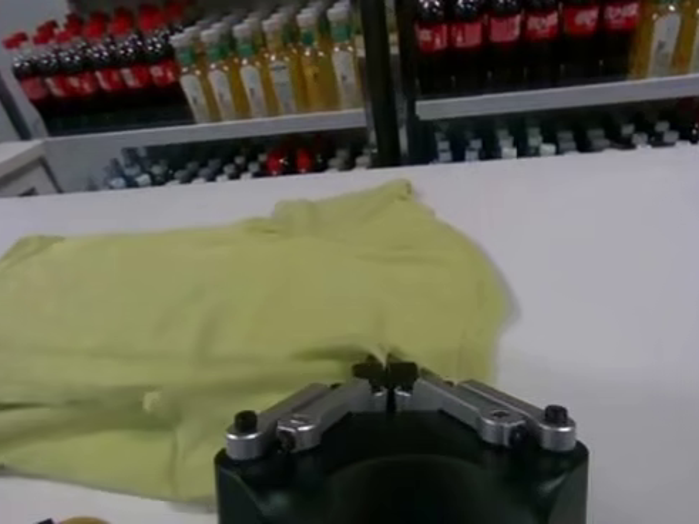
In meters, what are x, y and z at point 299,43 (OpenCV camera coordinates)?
(-0.107, -0.475, 1.036)

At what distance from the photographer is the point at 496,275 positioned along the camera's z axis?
1.232ft

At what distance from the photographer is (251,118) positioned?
111.5 centimetres

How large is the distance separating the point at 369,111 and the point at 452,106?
0.583ft

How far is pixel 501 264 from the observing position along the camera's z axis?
38.7 centimetres

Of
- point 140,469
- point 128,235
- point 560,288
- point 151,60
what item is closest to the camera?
point 140,469

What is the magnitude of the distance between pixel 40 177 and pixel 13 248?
1.802ft

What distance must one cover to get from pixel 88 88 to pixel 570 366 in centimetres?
123.9

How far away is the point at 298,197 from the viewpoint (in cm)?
55.1

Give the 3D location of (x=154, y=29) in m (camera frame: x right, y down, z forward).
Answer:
(-0.432, -0.517, 1.072)

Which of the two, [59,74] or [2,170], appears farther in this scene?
[59,74]

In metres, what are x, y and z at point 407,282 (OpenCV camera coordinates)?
(0.048, 0.017, 0.382)

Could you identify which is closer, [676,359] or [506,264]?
[676,359]

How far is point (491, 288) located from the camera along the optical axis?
14.15 inches

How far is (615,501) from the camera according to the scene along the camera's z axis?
0.720ft

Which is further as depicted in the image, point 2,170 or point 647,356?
point 2,170

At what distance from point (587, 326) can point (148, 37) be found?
43.67 inches

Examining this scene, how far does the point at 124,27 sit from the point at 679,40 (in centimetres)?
115.9

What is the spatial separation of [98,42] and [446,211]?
1.02 metres

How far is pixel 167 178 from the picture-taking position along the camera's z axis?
51.46 inches

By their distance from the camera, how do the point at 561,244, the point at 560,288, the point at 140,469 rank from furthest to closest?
the point at 561,244
the point at 560,288
the point at 140,469

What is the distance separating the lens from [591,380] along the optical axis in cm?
27.8

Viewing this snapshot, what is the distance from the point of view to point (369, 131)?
0.98 metres
